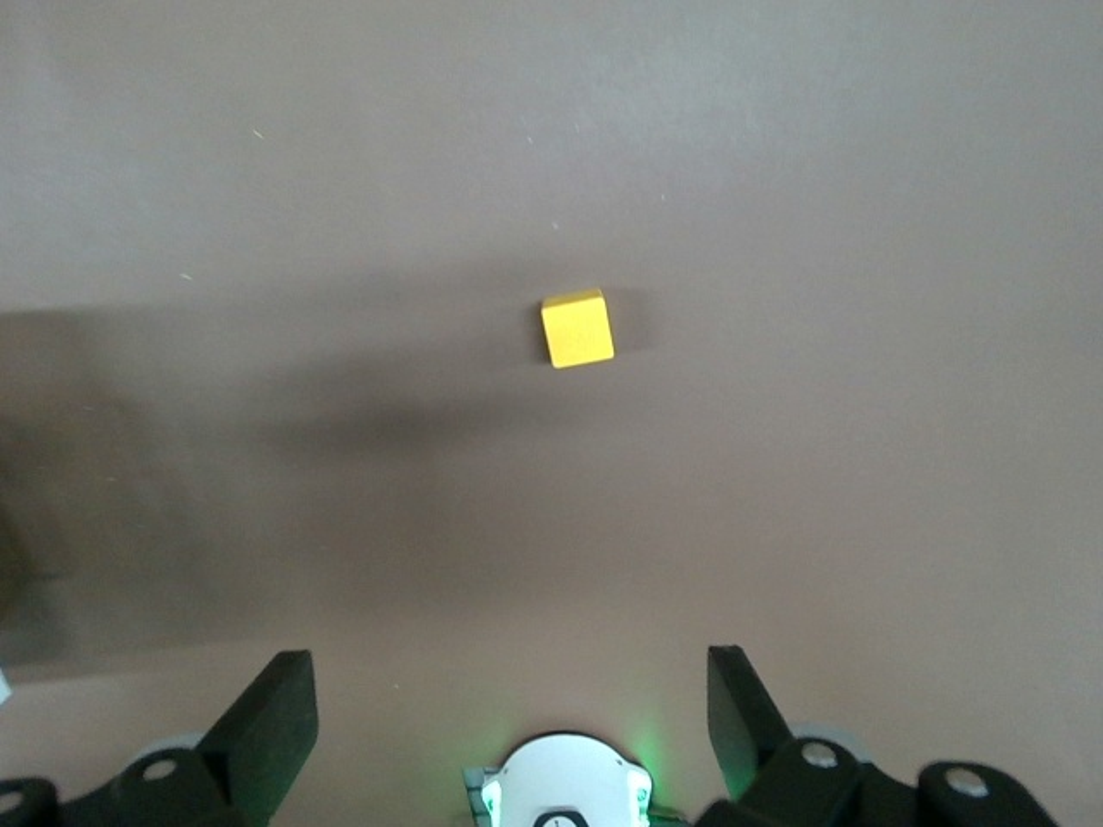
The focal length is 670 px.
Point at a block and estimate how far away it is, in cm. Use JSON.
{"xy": [576, 317], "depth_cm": 53.1}
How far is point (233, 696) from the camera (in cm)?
71.4
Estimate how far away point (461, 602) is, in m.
0.666
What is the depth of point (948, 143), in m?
0.515
